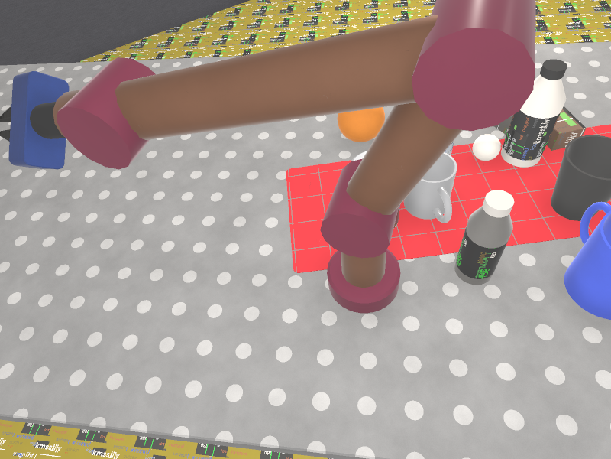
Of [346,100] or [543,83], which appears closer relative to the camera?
[346,100]

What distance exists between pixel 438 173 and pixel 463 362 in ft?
0.928

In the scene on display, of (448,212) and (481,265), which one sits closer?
(481,265)

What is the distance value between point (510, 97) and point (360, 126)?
1.487 ft

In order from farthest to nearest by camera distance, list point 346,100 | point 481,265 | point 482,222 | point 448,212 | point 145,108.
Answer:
point 448,212
point 481,265
point 482,222
point 145,108
point 346,100

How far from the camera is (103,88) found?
0.378m

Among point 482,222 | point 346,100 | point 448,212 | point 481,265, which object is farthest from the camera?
point 448,212

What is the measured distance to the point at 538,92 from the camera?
59.0 cm

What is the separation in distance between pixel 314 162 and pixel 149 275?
0.332 metres

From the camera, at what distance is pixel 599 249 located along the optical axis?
46.6 cm

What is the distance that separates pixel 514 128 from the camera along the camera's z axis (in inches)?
25.45

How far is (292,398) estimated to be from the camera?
19.54 inches

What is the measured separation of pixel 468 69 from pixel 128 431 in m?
0.517

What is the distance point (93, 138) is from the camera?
0.390m

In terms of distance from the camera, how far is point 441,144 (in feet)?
1.084

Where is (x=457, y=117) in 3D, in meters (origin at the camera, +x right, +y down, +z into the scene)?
(0.105, -0.077, 0.289)

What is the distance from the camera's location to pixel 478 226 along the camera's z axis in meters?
0.486

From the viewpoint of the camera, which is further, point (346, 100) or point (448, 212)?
point (448, 212)

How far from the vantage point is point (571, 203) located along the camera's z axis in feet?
1.912

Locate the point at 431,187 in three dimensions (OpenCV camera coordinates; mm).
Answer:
(176, -59, 582)

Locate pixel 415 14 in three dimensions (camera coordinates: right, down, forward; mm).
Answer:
(668, -1296, 2530)

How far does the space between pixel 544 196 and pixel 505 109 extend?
17.15 inches

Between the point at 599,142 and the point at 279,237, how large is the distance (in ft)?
1.536
